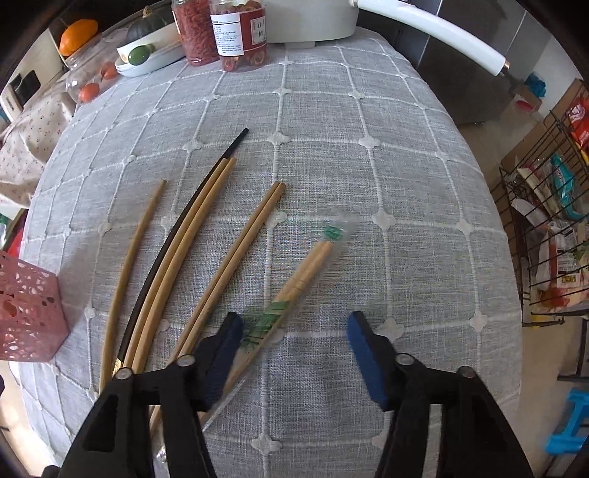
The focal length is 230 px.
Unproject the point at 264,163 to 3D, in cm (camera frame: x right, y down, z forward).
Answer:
(-2.2, -6.8, 15.0)

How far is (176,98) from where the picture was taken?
0.18 meters

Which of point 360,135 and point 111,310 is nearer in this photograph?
point 111,310

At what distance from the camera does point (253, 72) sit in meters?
0.18

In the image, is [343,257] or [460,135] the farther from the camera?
[460,135]

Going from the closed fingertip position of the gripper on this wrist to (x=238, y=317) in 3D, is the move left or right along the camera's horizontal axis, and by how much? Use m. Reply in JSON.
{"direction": "left", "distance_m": 0.030}

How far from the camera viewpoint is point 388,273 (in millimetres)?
128

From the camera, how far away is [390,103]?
170mm

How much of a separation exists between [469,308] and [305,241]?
121mm

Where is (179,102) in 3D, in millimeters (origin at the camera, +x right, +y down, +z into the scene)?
(-123, -167, 174)

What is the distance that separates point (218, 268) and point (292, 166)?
3.34 inches

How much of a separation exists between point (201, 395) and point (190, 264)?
0.288 ft

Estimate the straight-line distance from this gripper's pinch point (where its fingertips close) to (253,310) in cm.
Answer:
2.7

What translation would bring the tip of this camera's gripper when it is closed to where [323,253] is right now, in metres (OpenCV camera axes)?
(0.015, -0.039, 0.001)

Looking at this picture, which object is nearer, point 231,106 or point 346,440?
point 346,440

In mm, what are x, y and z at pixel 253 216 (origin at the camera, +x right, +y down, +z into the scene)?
(-26, -26, 135)

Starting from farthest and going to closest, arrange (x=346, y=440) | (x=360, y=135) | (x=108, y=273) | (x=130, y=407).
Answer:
1. (x=360, y=135)
2. (x=108, y=273)
3. (x=346, y=440)
4. (x=130, y=407)

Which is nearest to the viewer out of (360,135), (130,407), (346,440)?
(130,407)

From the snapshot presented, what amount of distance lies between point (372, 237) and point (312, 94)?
0.15 m

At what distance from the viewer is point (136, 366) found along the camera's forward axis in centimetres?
10.5

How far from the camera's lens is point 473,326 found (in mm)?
114

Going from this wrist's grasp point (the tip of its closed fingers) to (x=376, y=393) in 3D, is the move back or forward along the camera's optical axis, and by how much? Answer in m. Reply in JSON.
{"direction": "back", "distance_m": 0.065}

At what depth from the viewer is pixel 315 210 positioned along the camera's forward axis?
0.14 metres

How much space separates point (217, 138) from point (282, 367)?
173 millimetres

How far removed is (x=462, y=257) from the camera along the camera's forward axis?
0.13 meters

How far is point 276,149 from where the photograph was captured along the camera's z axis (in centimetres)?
15.3

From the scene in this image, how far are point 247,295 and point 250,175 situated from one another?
0.08 metres
